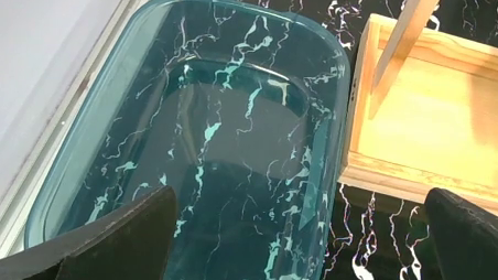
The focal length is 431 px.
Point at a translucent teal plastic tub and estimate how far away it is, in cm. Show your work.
Position in the image: (88, 141)
Edge pixels: (81, 106), (329, 230)
Size in pixels = sqrt((329 - 81)**2 + (230 - 106)**2) = 277 px
Physical size ~ 26.3 cm
Distance = focal length * physical size / size in pixels = 431 * 26.3 / 277 = 40.9 cm
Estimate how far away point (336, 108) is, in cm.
46.3
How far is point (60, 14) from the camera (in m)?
0.50
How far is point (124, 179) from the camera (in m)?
0.47
